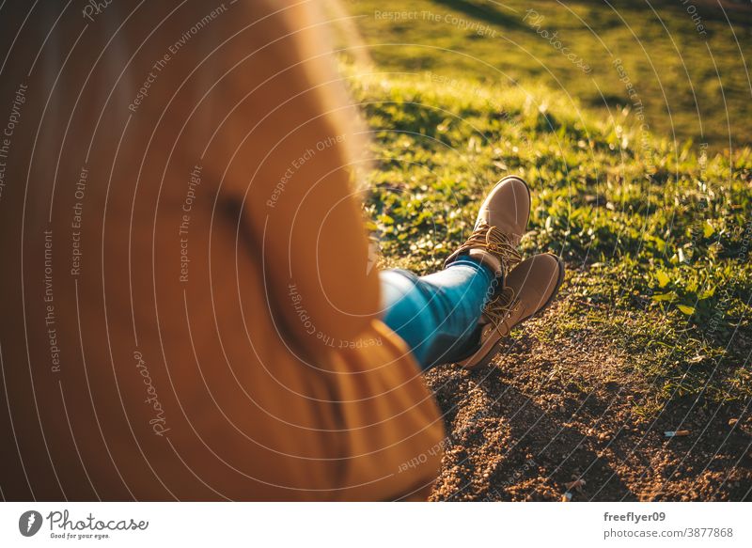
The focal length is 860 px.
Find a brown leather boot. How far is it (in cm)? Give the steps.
Position in the image: (516, 303)
Opposite edges: (464, 367), (555, 256)
Span in pixels = sqrt((555 - 464)^2 + (367 - 256)^2) = 144 px
Actual span ≈ 26.2 cm
Distance = focal length * actual span / span in pixels = 860 * 26.2 / 144 = 156.5 cm
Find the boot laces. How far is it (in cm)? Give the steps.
Position in the image: (494, 244)
Opposite edges: (473, 231), (520, 260)
Span in pixels = sqrt((520 - 473)^2 + (260 - 231)^2) = 55 px
Actual span ≈ 10.4 cm
Distance = focal length * actual span / span in pixels = 860 * 10.4 / 55 = 162.6 cm
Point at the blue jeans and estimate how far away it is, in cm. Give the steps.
Position in the image: (437, 309)
Opposite edges: (391, 329), (497, 282)
Span in pixels = sqrt((497 - 391)^2 + (329 - 282)^2) = 116 px
Actual span ≈ 18.6 cm
Distance = focal length * actual span / span in pixels = 860 * 18.6 / 116 = 137.9 cm
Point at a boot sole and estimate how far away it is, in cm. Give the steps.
Position in the image: (497, 337)
Opposite edges: (468, 369), (563, 275)
Span in pixels = sqrt((563 - 468)^2 + (369 - 275)^2) = 134 px
Actual span ≈ 23.3 cm
Distance = focal length * actual span / span in pixels = 860 * 23.3 / 134 = 149.5 cm
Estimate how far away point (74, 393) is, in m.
1.065
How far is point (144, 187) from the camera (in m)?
1.011
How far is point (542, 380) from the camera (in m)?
1.478
